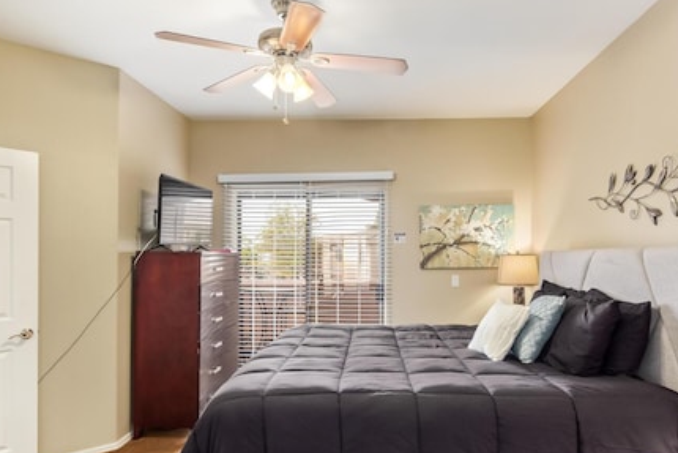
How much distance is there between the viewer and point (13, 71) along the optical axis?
2943 millimetres

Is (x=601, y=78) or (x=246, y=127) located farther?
(x=246, y=127)

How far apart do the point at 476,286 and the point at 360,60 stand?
8.76ft

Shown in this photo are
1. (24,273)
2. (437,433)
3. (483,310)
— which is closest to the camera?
(437,433)

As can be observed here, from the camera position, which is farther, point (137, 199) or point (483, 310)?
point (483, 310)

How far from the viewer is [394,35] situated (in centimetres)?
274

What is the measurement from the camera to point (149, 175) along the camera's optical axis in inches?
146

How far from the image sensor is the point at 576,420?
5.45 feet

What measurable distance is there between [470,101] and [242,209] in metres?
2.41

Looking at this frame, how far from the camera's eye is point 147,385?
335 cm

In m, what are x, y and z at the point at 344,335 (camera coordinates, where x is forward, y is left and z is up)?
(3.02, -0.04, -0.75)

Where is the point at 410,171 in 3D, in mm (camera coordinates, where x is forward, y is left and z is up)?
(4342, -709, 529)

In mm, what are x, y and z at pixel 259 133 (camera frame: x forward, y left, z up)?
(4513, 776, 911)

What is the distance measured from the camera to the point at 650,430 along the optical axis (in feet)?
5.39

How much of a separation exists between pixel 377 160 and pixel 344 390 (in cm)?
290

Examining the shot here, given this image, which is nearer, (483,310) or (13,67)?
(13,67)

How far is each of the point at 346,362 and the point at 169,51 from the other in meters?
2.29

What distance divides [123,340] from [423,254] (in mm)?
2637

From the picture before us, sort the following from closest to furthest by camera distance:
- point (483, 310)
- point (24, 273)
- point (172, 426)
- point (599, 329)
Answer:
1. point (599, 329)
2. point (24, 273)
3. point (172, 426)
4. point (483, 310)

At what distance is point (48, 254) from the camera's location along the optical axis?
9.78 ft

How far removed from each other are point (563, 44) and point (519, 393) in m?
2.24

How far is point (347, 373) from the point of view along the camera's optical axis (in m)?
2.09

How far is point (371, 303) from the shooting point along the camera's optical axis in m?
4.37
